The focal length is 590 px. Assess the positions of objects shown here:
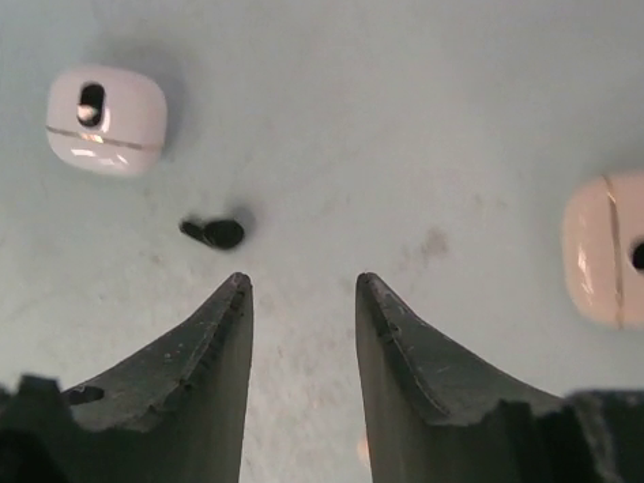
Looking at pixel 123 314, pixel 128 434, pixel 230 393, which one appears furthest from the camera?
pixel 123 314

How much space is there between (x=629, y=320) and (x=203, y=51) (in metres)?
0.194

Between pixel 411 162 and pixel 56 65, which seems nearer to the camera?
pixel 411 162

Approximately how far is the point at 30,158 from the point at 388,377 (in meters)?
0.249

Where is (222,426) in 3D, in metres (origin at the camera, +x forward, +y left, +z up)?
(0.088, 0.015, -0.028)

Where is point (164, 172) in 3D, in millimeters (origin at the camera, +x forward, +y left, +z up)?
(260, 71, 31)

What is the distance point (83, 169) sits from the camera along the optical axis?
0.886 feet

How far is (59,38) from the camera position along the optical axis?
0.260 meters

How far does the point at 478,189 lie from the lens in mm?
229

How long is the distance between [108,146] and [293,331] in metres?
0.111

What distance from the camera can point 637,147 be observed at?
0.212 m

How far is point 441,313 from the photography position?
24.1cm

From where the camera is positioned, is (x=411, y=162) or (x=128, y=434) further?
(x=411, y=162)

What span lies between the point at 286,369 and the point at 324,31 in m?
0.145

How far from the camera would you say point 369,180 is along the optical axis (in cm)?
23.8

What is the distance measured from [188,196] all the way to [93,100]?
57 mm

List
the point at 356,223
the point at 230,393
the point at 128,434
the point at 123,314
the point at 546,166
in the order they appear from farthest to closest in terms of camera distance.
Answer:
1. the point at 123,314
2. the point at 356,223
3. the point at 546,166
4. the point at 230,393
5. the point at 128,434

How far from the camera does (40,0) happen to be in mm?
259

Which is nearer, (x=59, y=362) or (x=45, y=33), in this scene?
(x=45, y=33)

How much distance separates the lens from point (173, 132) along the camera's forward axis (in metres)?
0.255

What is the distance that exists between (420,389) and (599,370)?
18.4 centimetres

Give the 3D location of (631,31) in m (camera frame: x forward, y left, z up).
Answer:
(0.206, -0.109, 0.074)

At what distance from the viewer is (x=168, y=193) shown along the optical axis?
0.857 ft
